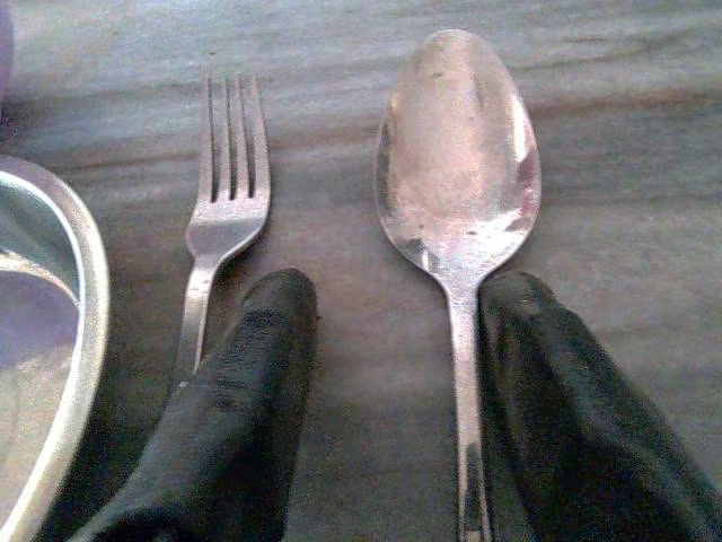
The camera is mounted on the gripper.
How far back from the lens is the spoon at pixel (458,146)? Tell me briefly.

It's roughly 4 inches from the lens.

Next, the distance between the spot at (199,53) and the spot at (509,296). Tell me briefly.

About 6 inches, straight-line.

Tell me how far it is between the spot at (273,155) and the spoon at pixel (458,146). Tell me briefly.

It comes to 2 inches.

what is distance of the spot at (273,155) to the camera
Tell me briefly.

About 5 inches from the camera.

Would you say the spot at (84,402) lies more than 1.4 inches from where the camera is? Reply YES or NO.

YES.

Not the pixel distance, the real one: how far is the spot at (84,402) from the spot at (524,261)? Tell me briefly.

~4 inches

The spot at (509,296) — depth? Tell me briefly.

Roughly 4 inches from the viewpoint.

